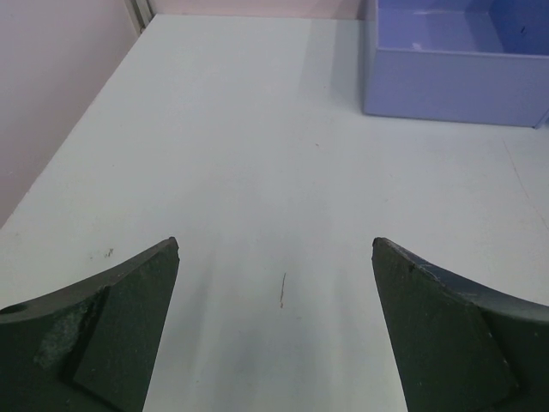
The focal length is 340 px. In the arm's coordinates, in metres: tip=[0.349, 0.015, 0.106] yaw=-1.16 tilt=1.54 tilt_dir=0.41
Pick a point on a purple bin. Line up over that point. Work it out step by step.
Purple bin: pixel (455, 60)
Spot straight below the gripper: (282, 321)
Gap right in the picture ≈ 0.149 m
Gap up in the picture ≈ 0.188 m
Picture right, in the arm's axes = (cos(yaw), sin(yaw)) = (cos(-1.16), sin(-1.16)) = (0.399, -0.917)
Picture up, in the arm's axes = (-sin(yaw), cos(yaw)) = (0.917, 0.399)
Move = gap right × picture right + gap up × picture up = 0.149 × (0.399, -0.917) + 0.188 × (0.917, 0.399) = (0.232, -0.062) m
Goal = tip + move = (0.349, 0.015) + (0.232, -0.062) = (0.581, -0.047) m
Distance to move = √(0.232² + (-0.062)²) = 0.240 m
Lined up before the move (within 0.02 m)? 0.240 ≥ 0.02, so no
